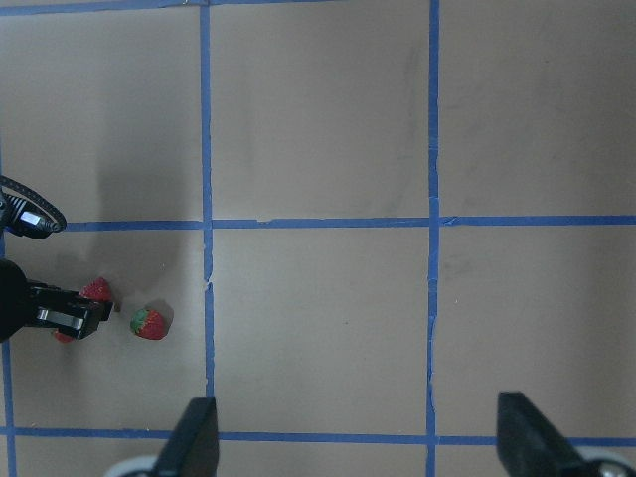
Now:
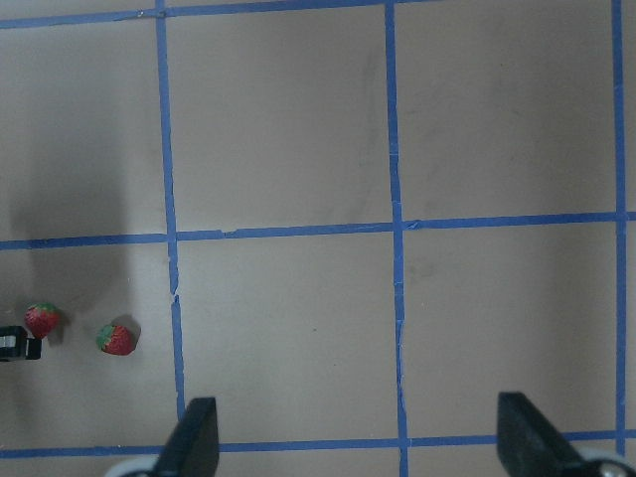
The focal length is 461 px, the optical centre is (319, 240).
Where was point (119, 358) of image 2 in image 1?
[152, 342]
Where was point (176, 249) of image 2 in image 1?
[211, 237]
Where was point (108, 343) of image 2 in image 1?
[142, 327]
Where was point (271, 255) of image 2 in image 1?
[306, 247]
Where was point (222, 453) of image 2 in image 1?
[249, 441]
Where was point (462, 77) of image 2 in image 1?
[506, 72]
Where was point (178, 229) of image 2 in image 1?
[214, 216]
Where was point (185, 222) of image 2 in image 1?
[221, 210]
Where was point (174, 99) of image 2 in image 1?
[215, 88]
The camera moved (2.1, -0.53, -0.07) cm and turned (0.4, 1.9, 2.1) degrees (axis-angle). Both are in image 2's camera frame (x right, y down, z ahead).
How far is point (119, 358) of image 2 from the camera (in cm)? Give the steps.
Same point in image 1: (152, 342)
Lens distortion: small
Corrected for the turn = (152, 342) rotated by (-0.4, -1.9, -2.1) degrees = (138, 353)
Parallax in x = 138 - 119 = 19 px
Pixels from centre = 138 - 319 = -181 px
Depth = (focal length * move right - pixels from centre * move ahead) / parallax = (461 * 2.1 - (-181) * (-0.07)) / 19 = (968.1 - 12.67) / 19 = 955.43 / 19 = 50.3 cm
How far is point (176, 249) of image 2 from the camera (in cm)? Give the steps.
Same point in image 1: (211, 237)
Lens distortion: small
Corrected for the turn = (211, 237) rotated by (-0.4, -1.9, -2.1) degrees = (195, 244)
Parallax in x = 195 - 176 = 19 px
Pixels from centre = 195 - 319 = -124 px
Depth = (focal length * move right - pixels from centre * move ahead) / parallax = (461 * 2.1 - (-124) * (-0.07)) / 19 = (968.1 - 8.68) / 19 = 959.42 / 19 = 50.5 cm
